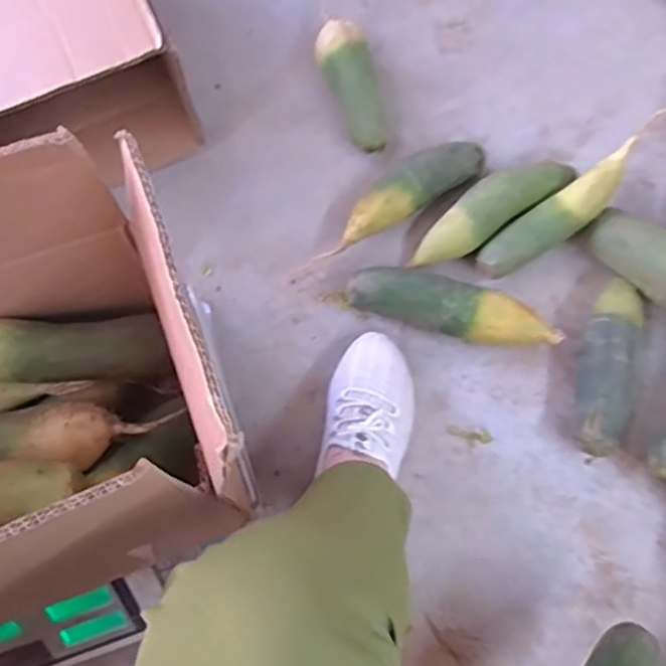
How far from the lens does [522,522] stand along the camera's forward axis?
27.62 inches

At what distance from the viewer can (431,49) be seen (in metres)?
0.909

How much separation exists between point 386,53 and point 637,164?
0.352 meters

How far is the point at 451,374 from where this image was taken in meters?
0.761

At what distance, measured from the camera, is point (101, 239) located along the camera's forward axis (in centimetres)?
47.4

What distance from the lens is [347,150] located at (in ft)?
2.750

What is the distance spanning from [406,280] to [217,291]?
0.224 m

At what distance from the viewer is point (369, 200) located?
77.2 centimetres

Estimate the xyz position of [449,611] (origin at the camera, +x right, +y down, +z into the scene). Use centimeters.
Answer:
(11.6, 27.7, 68.2)

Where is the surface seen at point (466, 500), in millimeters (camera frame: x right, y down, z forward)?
(139, 175, 713)

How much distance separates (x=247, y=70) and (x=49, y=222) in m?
0.532

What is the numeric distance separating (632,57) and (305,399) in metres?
0.630

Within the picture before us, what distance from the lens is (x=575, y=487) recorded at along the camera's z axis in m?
0.718

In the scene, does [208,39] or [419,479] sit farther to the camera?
[208,39]

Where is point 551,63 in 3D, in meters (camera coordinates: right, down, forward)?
(0.286, -0.352, 0.893)

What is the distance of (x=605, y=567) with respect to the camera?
70.2cm

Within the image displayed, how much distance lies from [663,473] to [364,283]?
363mm

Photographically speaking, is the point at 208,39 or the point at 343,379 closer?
the point at 343,379

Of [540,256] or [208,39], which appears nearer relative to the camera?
[540,256]

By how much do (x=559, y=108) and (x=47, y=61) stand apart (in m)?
0.603

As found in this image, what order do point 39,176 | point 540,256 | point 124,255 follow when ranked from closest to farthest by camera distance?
point 39,176 < point 124,255 < point 540,256

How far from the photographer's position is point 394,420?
2.254ft

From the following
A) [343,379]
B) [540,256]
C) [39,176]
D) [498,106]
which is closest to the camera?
[39,176]
